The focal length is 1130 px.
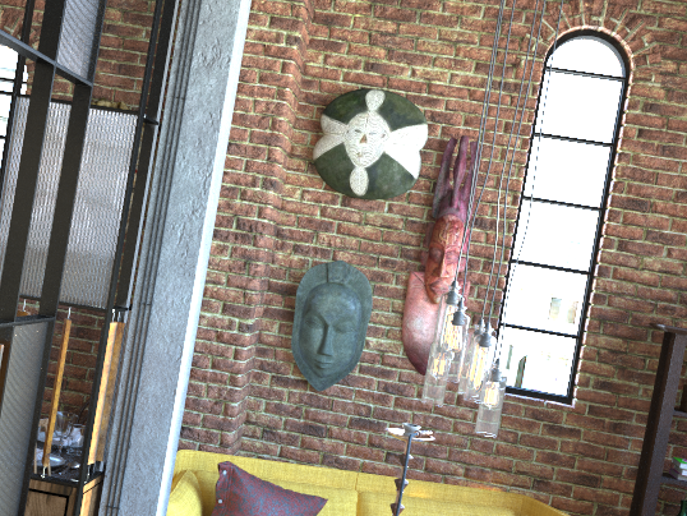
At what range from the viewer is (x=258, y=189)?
5109 millimetres

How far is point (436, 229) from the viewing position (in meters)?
5.30

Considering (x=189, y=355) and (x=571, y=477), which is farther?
(x=571, y=477)

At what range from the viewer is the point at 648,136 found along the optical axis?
5350 mm

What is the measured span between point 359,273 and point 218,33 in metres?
1.71

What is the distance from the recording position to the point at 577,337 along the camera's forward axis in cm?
545

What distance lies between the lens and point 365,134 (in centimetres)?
529

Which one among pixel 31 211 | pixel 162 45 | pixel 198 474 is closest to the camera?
pixel 31 211

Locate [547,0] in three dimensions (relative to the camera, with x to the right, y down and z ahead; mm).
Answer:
(950, -1209, 5402)

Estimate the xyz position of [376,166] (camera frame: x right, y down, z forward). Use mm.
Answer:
(148, -426, 5301)

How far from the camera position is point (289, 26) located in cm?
510

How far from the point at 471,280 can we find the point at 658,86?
124cm

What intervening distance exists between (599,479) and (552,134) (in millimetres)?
1651

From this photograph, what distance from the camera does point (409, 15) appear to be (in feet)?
17.8

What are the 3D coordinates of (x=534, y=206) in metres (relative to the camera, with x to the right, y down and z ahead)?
(0.92, -0.25, 5.51)

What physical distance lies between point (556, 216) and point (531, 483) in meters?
1.28

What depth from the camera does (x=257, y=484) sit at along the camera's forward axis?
4676 millimetres

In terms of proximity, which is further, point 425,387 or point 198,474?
point 198,474

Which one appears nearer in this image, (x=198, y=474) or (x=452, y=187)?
(x=198, y=474)

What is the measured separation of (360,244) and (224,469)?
136 centimetres

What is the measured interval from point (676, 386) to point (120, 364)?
8.05 feet

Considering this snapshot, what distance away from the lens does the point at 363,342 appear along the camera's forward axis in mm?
5367

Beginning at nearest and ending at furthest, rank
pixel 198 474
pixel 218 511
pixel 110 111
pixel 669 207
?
1. pixel 110 111
2. pixel 218 511
3. pixel 198 474
4. pixel 669 207
